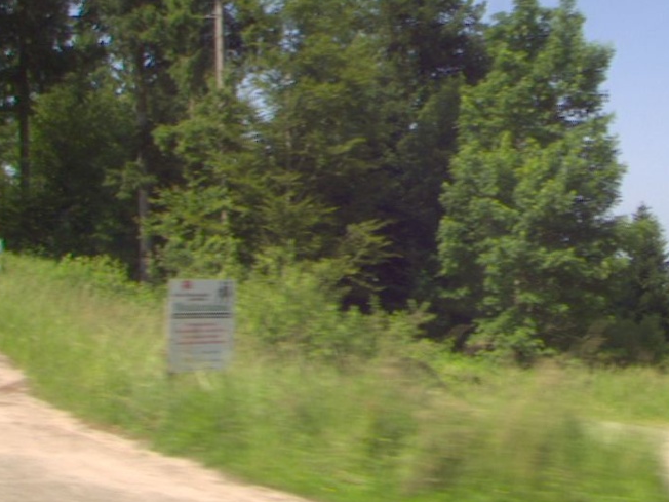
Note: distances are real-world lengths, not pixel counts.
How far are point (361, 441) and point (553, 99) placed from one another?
2894 centimetres

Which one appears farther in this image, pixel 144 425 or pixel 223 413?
pixel 144 425

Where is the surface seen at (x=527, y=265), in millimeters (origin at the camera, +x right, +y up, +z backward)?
(6503, -447, -33277)

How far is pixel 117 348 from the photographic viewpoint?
13.7 m

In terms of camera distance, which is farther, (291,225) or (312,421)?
(291,225)

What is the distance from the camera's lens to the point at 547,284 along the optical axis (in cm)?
3700

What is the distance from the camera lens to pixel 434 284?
37.0m

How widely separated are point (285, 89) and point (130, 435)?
23966mm

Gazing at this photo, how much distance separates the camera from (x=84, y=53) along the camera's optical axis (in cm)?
4509

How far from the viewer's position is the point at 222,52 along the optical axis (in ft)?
121

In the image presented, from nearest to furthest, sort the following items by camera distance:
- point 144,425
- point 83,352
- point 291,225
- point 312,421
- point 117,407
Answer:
point 312,421 → point 144,425 → point 117,407 → point 83,352 → point 291,225

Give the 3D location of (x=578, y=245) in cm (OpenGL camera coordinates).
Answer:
(853, 18, -3453)

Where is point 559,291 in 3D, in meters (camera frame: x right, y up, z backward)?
(7.61, -1.29, -33.43)

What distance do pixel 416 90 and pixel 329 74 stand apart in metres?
20.8

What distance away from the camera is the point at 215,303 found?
13597mm

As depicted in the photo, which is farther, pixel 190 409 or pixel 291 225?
pixel 291 225

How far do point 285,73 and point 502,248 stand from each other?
9067 mm

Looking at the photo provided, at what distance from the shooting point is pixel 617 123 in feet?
114

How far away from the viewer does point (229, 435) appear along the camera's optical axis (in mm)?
9844

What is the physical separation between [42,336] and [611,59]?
2404 cm

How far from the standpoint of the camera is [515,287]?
1336 inches

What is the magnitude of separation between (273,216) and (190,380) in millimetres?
22202

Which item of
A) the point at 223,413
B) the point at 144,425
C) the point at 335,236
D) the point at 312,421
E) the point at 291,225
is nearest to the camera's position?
the point at 312,421
